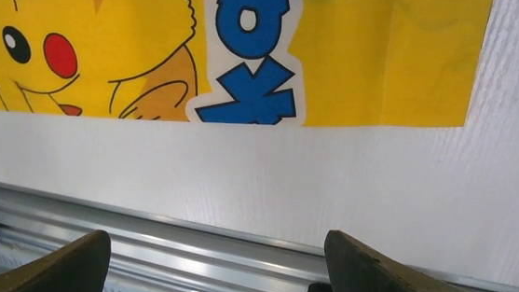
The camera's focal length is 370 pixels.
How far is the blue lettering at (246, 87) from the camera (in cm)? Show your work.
Physical size ≈ 4.0 cm
Endpoints: (246, 64), (246, 122)
Size in pixels = 122 - 64 = 58 px
Distance from the camera = focal length * physical size / size in pixels = 370 * 4.0 / 58 = 25.5 cm
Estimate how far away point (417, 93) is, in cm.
20.8
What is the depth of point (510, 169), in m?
0.21
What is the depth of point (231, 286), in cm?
37.0
